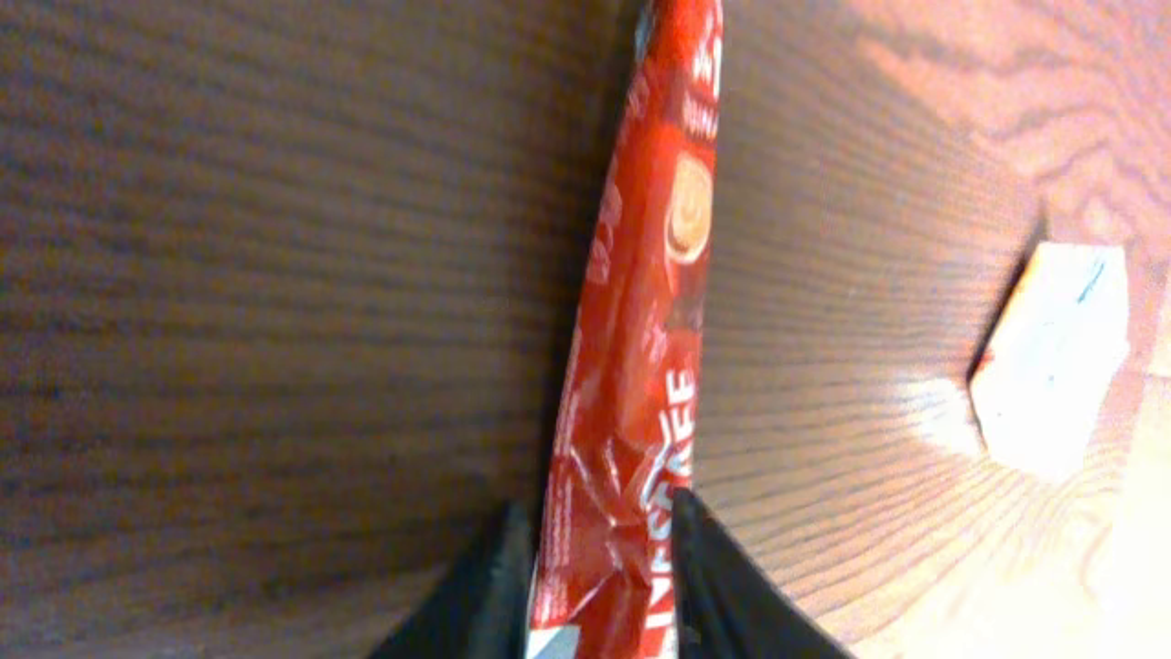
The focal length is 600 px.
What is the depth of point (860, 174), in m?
0.15
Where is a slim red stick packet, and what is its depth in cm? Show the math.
Position in the image: (604, 597)
Endpoints: (578, 325), (700, 335)
Size in pixels = √((700 - 578)² + (335 - 325)²) = 122 px
Actual size ≈ 2.0 cm
Depth = focal length · actual size / size in pixels = 600 · 2.0 / 122 = 9.8 cm
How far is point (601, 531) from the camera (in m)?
0.09
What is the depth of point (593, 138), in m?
0.10
